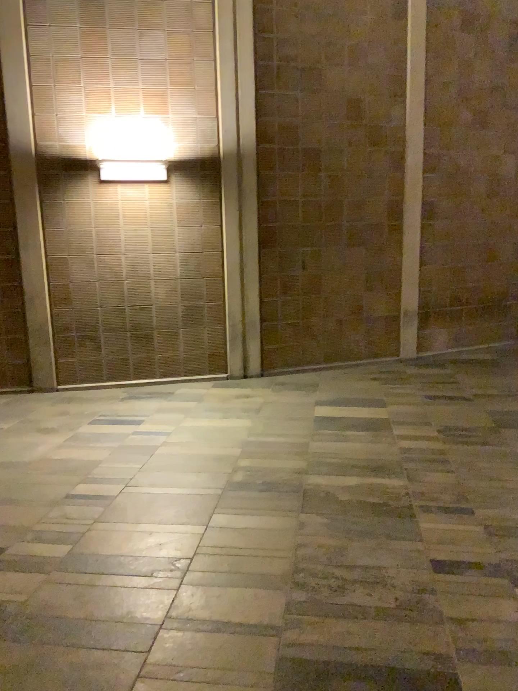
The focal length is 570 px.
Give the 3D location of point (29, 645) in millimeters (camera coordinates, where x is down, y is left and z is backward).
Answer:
(1103, 819, -2057)

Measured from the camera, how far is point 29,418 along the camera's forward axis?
465 cm

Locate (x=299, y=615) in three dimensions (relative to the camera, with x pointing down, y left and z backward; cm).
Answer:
(106, -16, -218)

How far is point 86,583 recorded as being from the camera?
7.94ft

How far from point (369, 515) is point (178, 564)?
1.01 meters

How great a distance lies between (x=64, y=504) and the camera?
3.15 metres

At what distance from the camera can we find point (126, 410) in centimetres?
485

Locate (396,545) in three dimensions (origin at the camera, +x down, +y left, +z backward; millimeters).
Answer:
(958, -641, -2648)

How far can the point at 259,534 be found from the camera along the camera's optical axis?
2.79m

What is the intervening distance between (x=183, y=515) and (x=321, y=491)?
79cm

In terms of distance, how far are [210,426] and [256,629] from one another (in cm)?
237

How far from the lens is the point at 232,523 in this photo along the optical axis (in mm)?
2902

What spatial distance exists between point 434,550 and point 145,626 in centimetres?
130

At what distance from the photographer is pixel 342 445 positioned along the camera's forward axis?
13.0 ft

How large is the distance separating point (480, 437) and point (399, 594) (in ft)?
6.61

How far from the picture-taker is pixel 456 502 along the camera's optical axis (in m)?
3.05

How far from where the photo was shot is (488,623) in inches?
83.3
